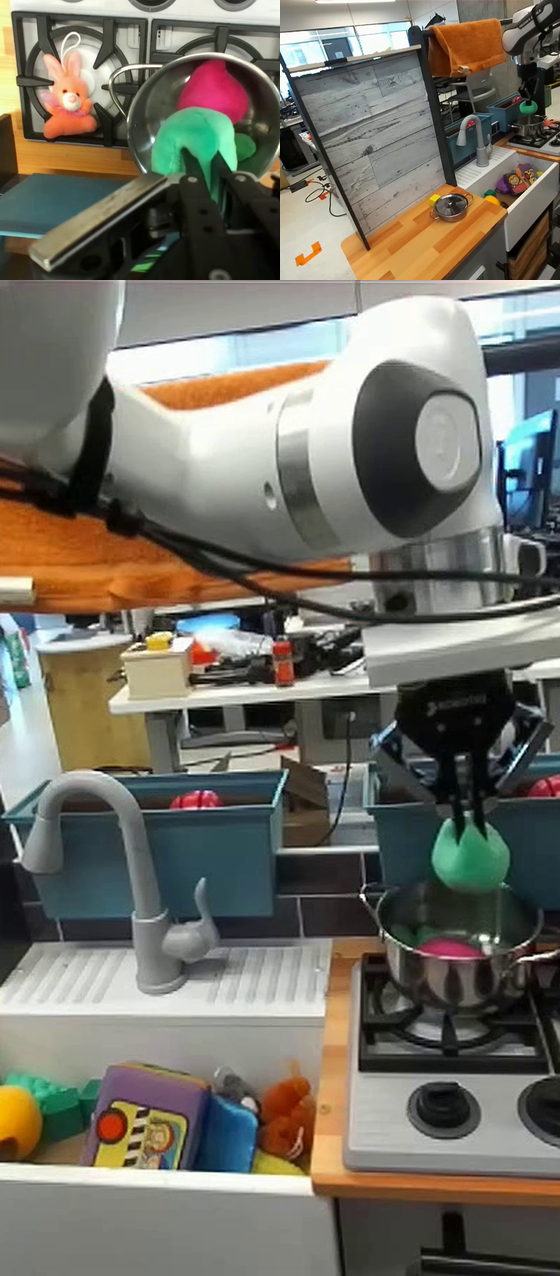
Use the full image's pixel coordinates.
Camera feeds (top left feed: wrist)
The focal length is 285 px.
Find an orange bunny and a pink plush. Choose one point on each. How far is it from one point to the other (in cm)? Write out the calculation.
Orange bunny: at (68, 100), depth ≈ 28.3 cm
Pink plush: at (211, 91), depth ≈ 23.8 cm
Difference in the image plane ≈ 13.4 cm
Depth difference = 28.3 − 23.8 = 4.5 cm
Distance = √(difference in the image plane² + depth difference²) = √(13.4² + 4.5²) = 14.1 cm
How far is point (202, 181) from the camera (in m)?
0.125
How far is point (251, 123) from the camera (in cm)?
26.8
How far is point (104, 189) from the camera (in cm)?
29.0
